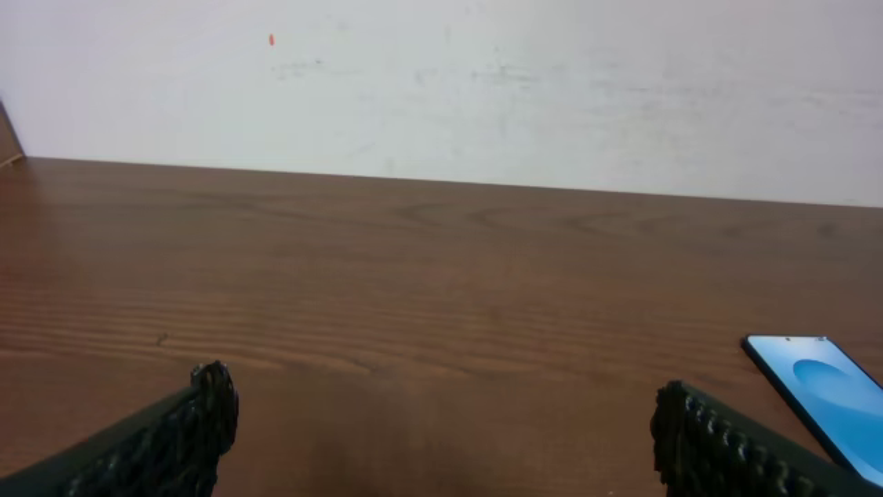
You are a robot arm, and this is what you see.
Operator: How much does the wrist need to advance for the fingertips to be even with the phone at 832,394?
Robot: 17.0 centimetres
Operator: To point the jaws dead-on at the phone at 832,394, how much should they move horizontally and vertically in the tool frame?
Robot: 27.8 centimetres to the right, 16.1 centimetres down
